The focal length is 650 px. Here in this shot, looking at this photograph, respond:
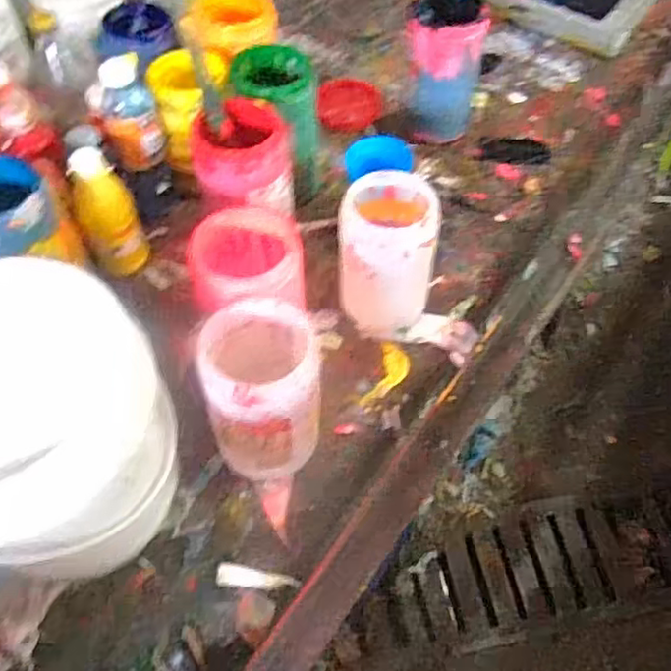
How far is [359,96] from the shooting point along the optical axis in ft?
2.96

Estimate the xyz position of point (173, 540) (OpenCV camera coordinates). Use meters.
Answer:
(-0.142, 0.182, 0.578)

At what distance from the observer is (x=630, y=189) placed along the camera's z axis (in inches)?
83.03

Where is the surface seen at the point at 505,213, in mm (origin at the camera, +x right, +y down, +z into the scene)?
(213, -152, 804)

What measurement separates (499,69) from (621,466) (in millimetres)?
1092

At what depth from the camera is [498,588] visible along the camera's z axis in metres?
1.47

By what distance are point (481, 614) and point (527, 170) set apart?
1036 mm

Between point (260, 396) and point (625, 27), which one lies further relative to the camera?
point (625, 27)

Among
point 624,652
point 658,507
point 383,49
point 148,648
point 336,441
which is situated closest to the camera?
point 148,648

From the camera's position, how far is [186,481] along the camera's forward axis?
60.1 cm

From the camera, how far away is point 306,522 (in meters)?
0.60

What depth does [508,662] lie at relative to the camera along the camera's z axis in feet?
4.61

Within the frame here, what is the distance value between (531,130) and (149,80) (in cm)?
51.3

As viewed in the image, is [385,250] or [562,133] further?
[562,133]

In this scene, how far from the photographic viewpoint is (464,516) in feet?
5.06

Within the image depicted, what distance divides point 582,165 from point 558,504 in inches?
40.33

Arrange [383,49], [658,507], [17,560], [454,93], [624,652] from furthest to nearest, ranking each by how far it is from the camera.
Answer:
[658,507]
[624,652]
[383,49]
[454,93]
[17,560]

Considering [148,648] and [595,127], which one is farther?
[595,127]

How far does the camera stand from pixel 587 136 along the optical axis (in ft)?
2.94

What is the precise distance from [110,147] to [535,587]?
50.57 inches

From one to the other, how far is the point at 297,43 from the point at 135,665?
0.88 metres

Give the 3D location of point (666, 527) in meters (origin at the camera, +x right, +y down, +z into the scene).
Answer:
(0.802, 0.464, 1.542)

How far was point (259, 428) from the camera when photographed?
51.6cm
